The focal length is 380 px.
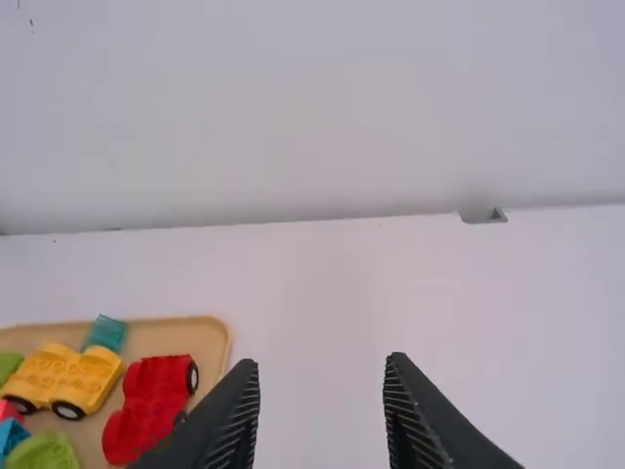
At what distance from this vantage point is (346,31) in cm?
45.1

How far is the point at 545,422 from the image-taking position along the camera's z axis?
12.73 inches

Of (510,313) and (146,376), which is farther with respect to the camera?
(510,313)

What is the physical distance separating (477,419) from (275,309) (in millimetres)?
230

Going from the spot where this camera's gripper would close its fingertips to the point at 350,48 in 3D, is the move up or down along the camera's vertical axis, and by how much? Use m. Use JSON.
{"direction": "up", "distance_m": 0.265}

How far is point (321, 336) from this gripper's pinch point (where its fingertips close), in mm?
319

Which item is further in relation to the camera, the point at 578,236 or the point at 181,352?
the point at 578,236

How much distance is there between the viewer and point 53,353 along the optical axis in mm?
358

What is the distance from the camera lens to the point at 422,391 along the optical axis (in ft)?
0.236

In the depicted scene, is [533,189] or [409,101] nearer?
[409,101]

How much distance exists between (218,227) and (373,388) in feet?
1.106

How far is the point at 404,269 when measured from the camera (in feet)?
1.589

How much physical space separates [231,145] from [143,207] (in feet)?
0.594

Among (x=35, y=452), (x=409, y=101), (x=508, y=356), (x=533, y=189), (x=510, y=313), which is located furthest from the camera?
(x=533, y=189)

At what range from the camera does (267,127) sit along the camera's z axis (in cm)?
51.8

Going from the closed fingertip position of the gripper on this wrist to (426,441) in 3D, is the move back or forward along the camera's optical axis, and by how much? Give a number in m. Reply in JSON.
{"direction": "back", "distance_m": 0.033}

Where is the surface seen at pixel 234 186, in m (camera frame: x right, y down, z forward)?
(-0.129, -0.078, 0.570)

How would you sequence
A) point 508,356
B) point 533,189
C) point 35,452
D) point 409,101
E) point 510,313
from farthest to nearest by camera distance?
1. point 533,189
2. point 409,101
3. point 510,313
4. point 508,356
5. point 35,452

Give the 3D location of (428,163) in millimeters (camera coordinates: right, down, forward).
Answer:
(157, -109, 557)

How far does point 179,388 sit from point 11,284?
32.5 centimetres

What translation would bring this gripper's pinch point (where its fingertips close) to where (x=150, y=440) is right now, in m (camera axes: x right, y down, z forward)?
(-0.134, 0.124, 0.201)

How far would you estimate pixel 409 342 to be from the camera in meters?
0.395

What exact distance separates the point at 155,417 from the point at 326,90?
0.408 m

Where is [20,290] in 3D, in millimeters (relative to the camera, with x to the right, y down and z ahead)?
(-382, 67, 479)

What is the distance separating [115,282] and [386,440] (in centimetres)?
37.5

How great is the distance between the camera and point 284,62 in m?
0.469

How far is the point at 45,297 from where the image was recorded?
46.8 centimetres
